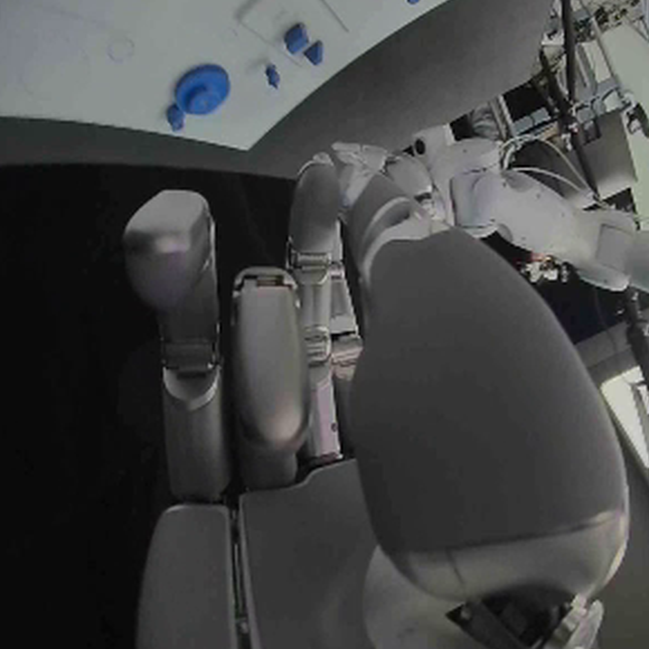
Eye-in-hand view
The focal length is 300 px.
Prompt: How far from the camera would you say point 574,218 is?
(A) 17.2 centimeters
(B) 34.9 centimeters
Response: (B)

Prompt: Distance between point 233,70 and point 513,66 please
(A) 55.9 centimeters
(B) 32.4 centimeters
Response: (A)

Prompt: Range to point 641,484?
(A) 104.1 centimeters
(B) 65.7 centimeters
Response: (A)

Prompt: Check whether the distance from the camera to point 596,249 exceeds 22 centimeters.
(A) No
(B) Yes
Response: (B)

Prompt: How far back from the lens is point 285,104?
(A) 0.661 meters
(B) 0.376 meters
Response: (B)

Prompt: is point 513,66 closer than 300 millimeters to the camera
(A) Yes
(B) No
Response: (B)

